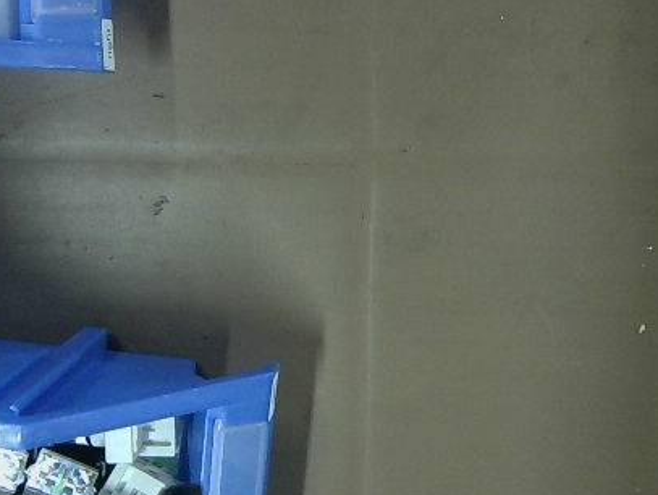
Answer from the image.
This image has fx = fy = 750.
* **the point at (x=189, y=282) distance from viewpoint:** 0.444 m
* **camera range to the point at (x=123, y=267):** 0.443 m
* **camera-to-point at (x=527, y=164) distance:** 0.423 m
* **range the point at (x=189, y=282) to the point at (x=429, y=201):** 0.147 m
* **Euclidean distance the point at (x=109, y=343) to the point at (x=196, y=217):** 0.092 m
